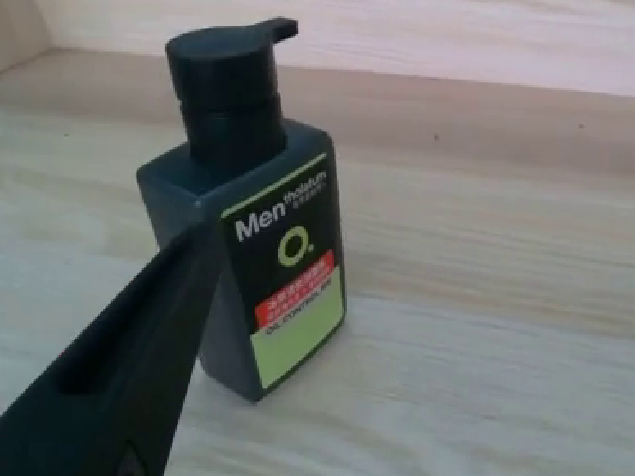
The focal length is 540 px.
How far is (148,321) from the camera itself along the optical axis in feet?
0.315

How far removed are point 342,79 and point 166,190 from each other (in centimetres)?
35.3

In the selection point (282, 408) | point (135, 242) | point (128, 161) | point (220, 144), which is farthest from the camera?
point (128, 161)

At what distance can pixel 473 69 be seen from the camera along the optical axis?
464mm

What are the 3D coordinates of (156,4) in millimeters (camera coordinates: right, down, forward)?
(-152, -224, 550)

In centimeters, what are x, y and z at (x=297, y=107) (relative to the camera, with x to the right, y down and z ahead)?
(-1.6, -10.9, 46.1)

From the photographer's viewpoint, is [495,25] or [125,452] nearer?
[125,452]

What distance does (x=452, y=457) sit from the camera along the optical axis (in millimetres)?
204

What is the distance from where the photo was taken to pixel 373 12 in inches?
18.45

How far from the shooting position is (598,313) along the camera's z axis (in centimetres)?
25.0

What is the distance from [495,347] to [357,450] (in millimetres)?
81

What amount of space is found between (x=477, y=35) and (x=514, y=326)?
11.54 inches

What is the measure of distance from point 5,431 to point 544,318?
0.233m

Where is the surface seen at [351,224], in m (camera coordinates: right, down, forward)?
(0.021, -0.007, 0.327)

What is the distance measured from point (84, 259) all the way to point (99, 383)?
26.0cm

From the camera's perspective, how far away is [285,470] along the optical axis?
0.210 meters

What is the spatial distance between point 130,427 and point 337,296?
0.163 metres

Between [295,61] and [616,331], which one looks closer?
[616,331]

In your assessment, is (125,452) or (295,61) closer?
(125,452)

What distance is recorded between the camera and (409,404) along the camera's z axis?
8.85 inches

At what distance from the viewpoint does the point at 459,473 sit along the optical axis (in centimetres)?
19.8

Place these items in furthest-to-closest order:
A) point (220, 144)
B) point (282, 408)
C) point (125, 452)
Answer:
1. point (282, 408)
2. point (220, 144)
3. point (125, 452)

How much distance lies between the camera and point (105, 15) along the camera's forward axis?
1.905ft
